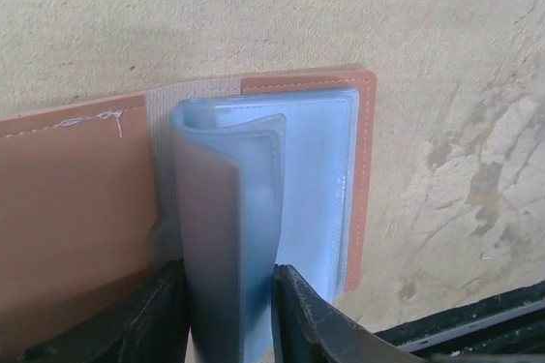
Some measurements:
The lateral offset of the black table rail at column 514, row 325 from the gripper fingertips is 20.4 cm to the right.
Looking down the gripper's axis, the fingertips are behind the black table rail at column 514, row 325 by 5.7 cm.
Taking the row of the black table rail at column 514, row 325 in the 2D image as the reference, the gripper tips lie above it.
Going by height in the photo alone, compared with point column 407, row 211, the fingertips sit lower.
